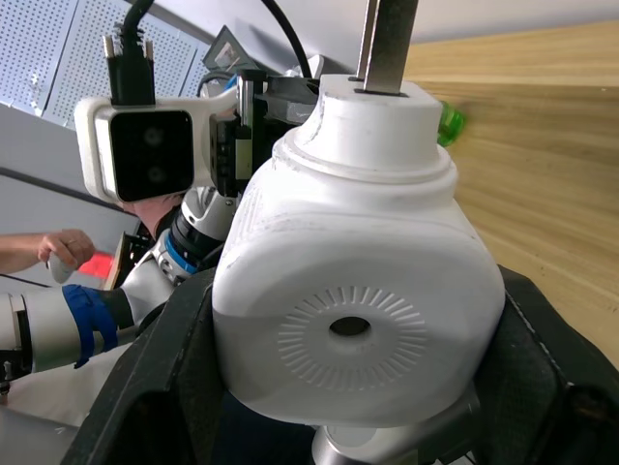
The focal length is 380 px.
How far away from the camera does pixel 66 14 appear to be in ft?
3.88

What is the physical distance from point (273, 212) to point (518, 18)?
0.47m

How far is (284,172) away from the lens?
75mm

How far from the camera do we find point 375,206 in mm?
66

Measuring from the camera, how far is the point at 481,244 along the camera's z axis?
68 mm

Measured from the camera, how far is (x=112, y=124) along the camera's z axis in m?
0.16

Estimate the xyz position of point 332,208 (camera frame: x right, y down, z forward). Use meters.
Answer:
(0.004, -0.004, 0.067)

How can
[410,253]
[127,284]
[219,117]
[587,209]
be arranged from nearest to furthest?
[410,253] → [219,117] → [587,209] → [127,284]

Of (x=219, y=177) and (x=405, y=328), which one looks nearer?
(x=405, y=328)

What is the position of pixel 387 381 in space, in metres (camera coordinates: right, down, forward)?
(0.017, 0.032, 0.082)

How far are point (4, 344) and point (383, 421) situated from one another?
0.30 metres

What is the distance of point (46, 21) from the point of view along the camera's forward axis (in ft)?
3.87

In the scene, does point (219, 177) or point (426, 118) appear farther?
point (219, 177)

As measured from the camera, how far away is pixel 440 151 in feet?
0.24

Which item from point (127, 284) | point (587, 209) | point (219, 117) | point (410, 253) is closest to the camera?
point (410, 253)

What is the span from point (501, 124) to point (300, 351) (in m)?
0.37

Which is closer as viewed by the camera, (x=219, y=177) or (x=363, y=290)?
(x=363, y=290)

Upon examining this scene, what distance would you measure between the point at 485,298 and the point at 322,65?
96.4cm

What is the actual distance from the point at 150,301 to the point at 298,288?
297 mm

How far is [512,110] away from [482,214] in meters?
0.11

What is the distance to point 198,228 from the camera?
11.87 inches

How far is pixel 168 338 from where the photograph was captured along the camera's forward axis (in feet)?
0.21

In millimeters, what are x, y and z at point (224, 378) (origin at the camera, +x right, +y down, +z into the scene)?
(-18, 31, 81)
